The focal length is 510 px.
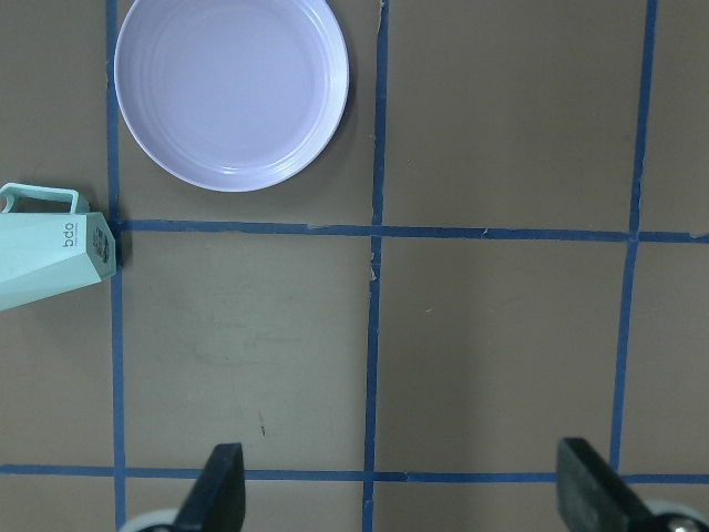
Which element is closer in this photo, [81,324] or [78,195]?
[78,195]

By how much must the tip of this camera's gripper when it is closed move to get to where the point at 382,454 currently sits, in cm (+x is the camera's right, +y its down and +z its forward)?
(1.2, 12.5, 34.2)

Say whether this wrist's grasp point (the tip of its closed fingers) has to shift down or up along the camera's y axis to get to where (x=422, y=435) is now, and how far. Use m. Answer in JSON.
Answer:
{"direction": "down", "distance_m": 0.105}

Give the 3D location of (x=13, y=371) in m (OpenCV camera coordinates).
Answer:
(-0.330, 0.100, 0.491)

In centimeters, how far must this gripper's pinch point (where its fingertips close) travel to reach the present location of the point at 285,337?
34.0

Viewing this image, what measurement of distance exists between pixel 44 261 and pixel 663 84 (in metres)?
0.559

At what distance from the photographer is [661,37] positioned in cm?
46.5

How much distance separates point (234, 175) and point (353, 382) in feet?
0.734

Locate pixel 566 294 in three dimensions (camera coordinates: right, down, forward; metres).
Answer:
(0.198, 0.025, 0.487)

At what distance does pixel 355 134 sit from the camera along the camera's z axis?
470 millimetres

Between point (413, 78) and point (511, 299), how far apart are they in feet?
0.736

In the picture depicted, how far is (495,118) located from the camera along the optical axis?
0.470 metres

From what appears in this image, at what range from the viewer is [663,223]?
48.1 cm

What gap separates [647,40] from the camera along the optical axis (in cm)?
46.5

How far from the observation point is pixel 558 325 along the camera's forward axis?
49.0cm

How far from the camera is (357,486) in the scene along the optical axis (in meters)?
0.506

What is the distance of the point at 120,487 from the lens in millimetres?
503

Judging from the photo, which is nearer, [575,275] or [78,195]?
[78,195]

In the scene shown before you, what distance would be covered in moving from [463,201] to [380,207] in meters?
0.078

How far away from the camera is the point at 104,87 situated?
0.466 meters

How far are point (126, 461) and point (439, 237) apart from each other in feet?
1.222

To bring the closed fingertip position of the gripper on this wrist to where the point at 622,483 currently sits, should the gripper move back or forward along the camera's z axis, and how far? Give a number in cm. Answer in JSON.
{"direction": "back", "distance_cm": 4.1}

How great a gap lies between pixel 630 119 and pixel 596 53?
67 mm

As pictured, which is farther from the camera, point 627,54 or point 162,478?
point 162,478

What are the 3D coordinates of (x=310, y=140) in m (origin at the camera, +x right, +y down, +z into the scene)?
(-0.042, -0.114, 0.458)
